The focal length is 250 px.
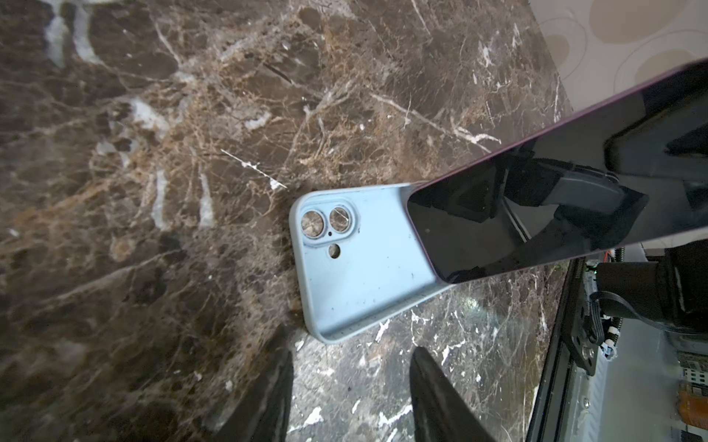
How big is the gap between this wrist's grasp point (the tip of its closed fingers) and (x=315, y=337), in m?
0.04

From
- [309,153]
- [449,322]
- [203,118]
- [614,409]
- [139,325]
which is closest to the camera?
[139,325]

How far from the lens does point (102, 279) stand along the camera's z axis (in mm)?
92

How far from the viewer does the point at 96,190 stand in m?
0.09

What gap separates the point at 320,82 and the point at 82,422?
0.18m

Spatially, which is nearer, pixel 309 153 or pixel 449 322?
pixel 309 153

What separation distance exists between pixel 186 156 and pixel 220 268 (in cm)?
5.0

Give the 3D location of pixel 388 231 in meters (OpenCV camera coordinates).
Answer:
(0.025, 0.007, 0.166)

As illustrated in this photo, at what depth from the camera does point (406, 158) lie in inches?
7.34

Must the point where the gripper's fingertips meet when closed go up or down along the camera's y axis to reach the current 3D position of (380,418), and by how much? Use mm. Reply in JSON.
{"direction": "down", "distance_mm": 57}

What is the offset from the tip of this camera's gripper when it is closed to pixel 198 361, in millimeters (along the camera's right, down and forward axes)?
(-63, 4, 10)

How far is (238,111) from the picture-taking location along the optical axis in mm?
126

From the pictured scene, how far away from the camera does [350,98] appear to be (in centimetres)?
16.7

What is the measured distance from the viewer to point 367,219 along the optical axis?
0.16m

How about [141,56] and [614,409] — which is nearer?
[141,56]

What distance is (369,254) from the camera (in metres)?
0.15

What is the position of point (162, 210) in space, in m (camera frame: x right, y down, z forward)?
(-0.079, -0.004, 0.104)

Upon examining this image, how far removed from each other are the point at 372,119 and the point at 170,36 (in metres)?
0.12

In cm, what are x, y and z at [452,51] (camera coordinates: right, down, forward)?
(9.9, -15.4, 24.2)

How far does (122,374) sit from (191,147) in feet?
0.29

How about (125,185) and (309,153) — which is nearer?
(125,185)

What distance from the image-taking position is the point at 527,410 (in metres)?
0.22

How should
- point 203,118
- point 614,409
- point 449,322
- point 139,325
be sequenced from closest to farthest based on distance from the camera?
point 139,325 < point 203,118 < point 449,322 < point 614,409

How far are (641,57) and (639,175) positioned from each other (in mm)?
479

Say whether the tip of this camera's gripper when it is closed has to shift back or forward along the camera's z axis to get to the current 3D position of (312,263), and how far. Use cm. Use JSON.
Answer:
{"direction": "forward", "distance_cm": 4.0}

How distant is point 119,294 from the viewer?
94 millimetres

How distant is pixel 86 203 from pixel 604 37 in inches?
25.68
